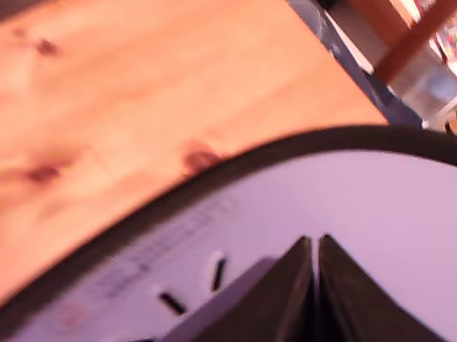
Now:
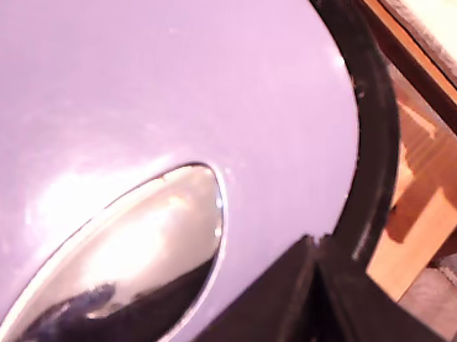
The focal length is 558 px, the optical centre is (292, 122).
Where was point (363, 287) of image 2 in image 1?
on the gripper
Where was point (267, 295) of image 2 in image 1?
on the gripper
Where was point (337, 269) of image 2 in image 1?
on the gripper
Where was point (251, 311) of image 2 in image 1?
on the gripper
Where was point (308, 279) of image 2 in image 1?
on the gripper
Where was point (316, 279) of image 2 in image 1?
on the gripper
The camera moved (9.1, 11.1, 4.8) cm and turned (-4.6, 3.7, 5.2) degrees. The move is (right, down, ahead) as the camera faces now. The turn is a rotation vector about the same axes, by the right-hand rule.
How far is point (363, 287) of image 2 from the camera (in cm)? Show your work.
In image 1: it moves with the camera, so can't triangulate
Depth ≈ 10.2 cm
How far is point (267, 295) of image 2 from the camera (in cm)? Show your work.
In image 1: it moves with the camera, so can't triangulate
Depth ≈ 10.0 cm
